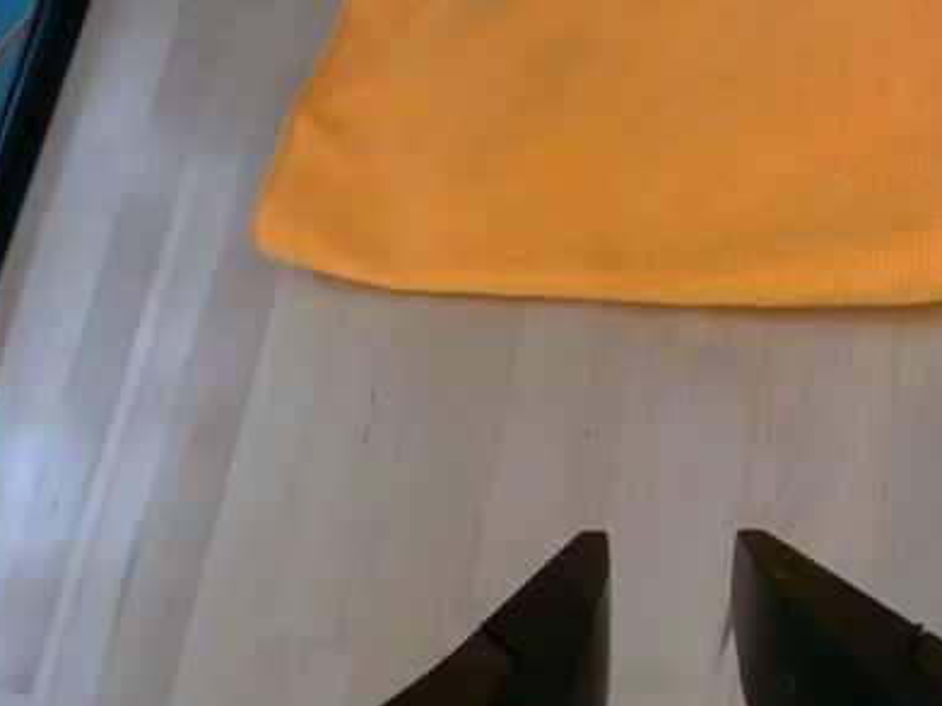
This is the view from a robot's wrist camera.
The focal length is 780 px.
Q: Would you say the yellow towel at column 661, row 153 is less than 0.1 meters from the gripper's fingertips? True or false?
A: False
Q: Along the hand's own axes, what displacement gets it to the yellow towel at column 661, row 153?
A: Right: 0.017 meters, up: 0.058 meters, forward: 0.222 meters
